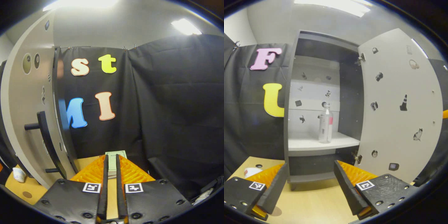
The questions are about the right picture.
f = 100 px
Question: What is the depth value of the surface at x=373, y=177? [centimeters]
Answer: The depth is 9.5 cm.

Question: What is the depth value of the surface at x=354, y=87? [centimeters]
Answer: The depth is 68.0 cm.

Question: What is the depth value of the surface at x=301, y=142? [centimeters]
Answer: The depth is 49.8 cm.

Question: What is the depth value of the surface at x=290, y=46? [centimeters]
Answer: The depth is 89.9 cm.

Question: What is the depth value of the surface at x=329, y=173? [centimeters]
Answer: The depth is 54.3 cm.

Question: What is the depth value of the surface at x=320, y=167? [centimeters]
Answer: The depth is 60.2 cm.

